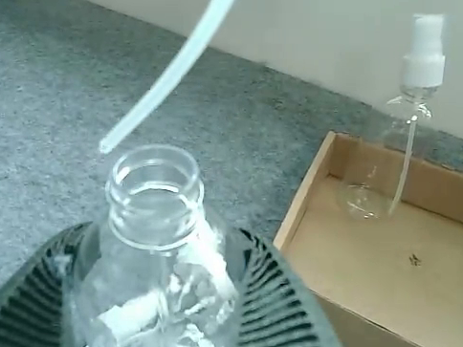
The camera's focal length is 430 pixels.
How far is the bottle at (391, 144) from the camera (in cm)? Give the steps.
Actual size ≈ 13.8 cm
Opposite edges: (358, 217), (441, 37)
Size in pixels = √((441 - 358)² + (217 - 37)²) = 198 px
Distance from the camera = focal length · actual size / size in pixels = 430 · 13.8 / 198 = 30.0 cm
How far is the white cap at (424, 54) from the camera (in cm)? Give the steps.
Actual size ≈ 4.2 cm
Opposite edges: (422, 87), (428, 14)
Size in pixels = √((428 - 422)² + (87 - 14)²) = 73 px
Distance from the camera = focal length · actual size / size in pixels = 430 · 4.2 / 73 = 24.7 cm
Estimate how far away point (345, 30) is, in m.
0.435
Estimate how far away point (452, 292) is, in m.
0.274
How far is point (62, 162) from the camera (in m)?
0.352
